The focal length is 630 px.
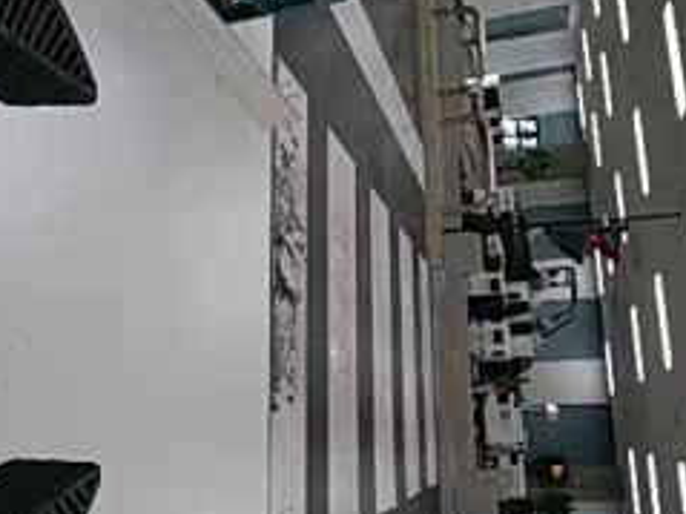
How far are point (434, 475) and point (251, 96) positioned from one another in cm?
589.9

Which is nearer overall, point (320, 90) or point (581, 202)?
point (320, 90)

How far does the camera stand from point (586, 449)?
12044 mm

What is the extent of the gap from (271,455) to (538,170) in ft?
34.222

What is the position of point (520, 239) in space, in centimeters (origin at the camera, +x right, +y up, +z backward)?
(277.1, 26.2, -982.0)

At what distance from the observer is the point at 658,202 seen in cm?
781.4

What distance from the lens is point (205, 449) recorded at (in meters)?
0.577

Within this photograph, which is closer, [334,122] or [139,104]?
[139,104]

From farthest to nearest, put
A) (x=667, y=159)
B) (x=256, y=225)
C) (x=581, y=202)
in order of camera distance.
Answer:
(x=581, y=202) → (x=667, y=159) → (x=256, y=225)

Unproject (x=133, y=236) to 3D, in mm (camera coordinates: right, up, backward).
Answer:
(-171, 16, -505)

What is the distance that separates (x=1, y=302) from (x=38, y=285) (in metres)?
0.033

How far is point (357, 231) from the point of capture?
4059 millimetres

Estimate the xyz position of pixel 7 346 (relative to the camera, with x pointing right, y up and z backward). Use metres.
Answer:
(-0.203, -0.054, -0.369)

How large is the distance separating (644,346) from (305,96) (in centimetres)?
781.1

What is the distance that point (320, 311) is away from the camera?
321.7 centimetres

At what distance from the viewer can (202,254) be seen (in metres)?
0.610

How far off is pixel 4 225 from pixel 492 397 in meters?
9.001

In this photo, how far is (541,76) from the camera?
38.250ft

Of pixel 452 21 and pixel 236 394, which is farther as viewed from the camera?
pixel 452 21

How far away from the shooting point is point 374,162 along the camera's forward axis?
463.9 centimetres

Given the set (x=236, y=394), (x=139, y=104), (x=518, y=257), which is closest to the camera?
(x=139, y=104)

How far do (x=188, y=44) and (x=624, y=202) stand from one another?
1056.7 centimetres

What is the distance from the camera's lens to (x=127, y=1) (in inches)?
20.67
